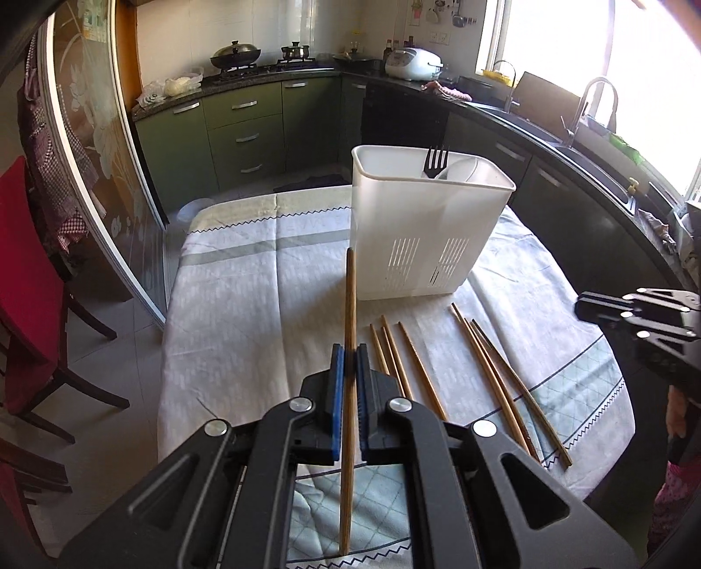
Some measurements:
The scene depth at point <283, 71> is 47.9 in.
Point <257, 299> is at a depth of 11.8 in.
Measured in 3D, the distance from point <460, 444> to point <161, 249> is 63.3 in.
Point <206, 366> and point <283, 71> sit about 67.8 in from each other.
The distance between the lens and point <476, 186> is 7.4 in.
The image puts point <460, 444> at a depth of 2.6 in.
The depth of point <161, 249> is 48.6 in.
Looking at point <206, 366> and point <221, 158>, what sits nearer the lens is point <206, 366>.
